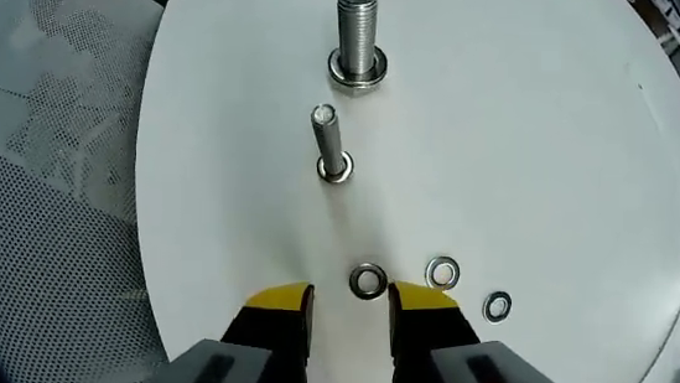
Out of the white table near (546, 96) and the thin stud, closest to the camera is the thin stud.
Width-wise, the dark washer comes in at 0.8 inches.
The camera sees the dark washer at a depth of 5.0 inches.
The direct distance between the dark washer near (368, 283) and the white table works out to 7.8 inches.
